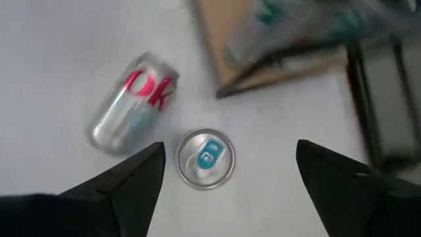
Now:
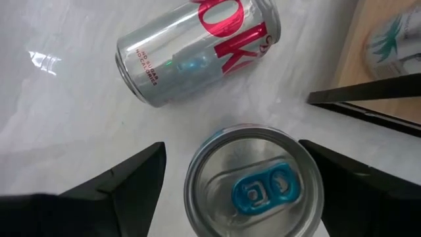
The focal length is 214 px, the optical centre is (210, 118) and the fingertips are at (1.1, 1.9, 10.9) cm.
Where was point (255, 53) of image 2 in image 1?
[171, 91]
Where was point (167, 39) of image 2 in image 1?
[116, 113]
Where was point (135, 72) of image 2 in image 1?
[108, 141]
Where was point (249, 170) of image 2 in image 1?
[199, 149]
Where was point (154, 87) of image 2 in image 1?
[124, 143]
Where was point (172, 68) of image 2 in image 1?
[129, 126]
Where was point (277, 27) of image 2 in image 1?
[175, 73]
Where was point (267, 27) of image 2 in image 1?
[169, 76]
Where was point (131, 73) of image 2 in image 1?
[103, 144]
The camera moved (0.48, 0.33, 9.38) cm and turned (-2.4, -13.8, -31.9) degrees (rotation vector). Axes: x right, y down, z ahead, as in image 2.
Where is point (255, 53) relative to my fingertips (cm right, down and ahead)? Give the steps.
In image 1: (171, 91)
Lens distortion: small
Corrected for the turn = (171, 91) rotated by (2.4, 13.8, 31.9) degrees = (243, 80)
Parallax in y = 80 - 53 = 27 px
Pixels from centre = 80 - 118 = -38 px
Depth = (focal length · move down - pixels from centre · move ahead) / parallax = (214 · 0.33 - (-38) · 9.38) / 27 = (70.62 - (-356.44)) / 27 = 427.06 / 27 = 15.8 cm
Right of the camera = (x - centre x) · depth / focal length = (255 - 210) · 15.8 / 214 = 3.3 cm
Down from the camera = (y - centre y) · depth / focal length = (53 - 118) · 15.8 / 214 = -4.8 cm
Offset = (right, down, depth) - fingertips = (3.3, -4.8, 15.8) - (1.1, 1.9, 10.9) = (2.2, -6.7, 4.9) cm
Between the fingers? no
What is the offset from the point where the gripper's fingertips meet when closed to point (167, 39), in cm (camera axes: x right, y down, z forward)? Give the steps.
In image 1: (116, 113)
Lens distortion: small
Corrected for the turn = (116, 113) rotated by (2.4, 13.8, 31.9) degrees = (188, 72)
Parallax in y = 72 - 39 = 33 px
Pixels from centre = 72 - 118 = -46 px
Depth = (focal length · move down - pixels from centre · move ahead) / parallax = (214 · 0.33 - (-46) · 9.38) / 33 = (70.62 - (-431.48)) / 33 = 502.1 / 33 = 15.2 cm
Right of the camera = (x - centre x) · depth / focal length = (167 - 210) · 15.2 / 214 = -3.1 cm
Down from the camera = (y - centre y) · depth / focal length = (39 - 118) · 15.2 / 214 = -5.6 cm
Offset = (right, down, depth) - fingertips = (-3.1, -5.6, 15.2) - (1.1, 1.9, 10.9) = (-4.2, -7.5, 4.3) cm
Between the fingers? no
